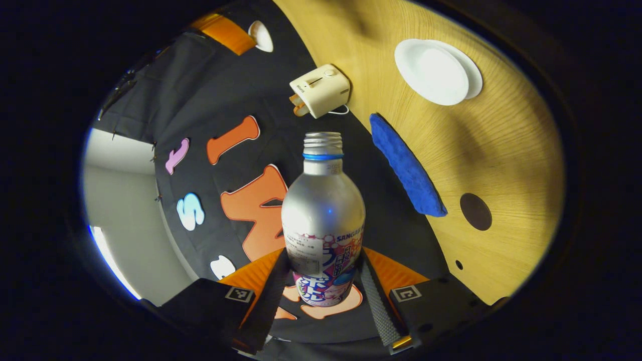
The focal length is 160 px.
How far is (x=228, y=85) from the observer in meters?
0.437

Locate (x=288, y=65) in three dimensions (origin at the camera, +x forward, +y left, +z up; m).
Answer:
(0.429, 0.119, 0.489)

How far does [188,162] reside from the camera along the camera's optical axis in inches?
23.47

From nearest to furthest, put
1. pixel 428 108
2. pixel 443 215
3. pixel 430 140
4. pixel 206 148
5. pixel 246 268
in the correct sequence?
pixel 246 268 < pixel 428 108 < pixel 430 140 < pixel 443 215 < pixel 206 148

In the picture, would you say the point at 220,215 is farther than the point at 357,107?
Yes

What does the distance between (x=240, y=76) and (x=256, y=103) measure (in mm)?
159

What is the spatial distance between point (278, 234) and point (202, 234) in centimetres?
47.9

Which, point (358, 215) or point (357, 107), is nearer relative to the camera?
point (358, 215)

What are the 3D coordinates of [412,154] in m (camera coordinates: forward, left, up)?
(0.346, -0.225, 0.081)

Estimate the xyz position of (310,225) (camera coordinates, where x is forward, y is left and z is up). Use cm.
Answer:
(9.1, 0.6, -2.8)

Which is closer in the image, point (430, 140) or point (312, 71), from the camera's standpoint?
point (430, 140)

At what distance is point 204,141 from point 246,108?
0.858 feet

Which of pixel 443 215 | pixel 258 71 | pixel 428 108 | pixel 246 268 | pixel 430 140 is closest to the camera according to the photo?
pixel 246 268

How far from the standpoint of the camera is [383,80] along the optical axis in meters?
0.242

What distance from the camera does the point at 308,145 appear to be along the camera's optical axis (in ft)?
0.322

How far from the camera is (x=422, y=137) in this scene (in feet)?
0.876

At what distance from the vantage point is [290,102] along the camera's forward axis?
50.6cm

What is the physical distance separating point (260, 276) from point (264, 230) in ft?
1.680

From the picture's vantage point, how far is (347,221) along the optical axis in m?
0.093

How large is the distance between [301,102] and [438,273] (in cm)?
90.4

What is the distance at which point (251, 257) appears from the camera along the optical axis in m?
0.552

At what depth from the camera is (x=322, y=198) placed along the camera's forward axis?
93 mm

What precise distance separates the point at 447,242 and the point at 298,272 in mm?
544
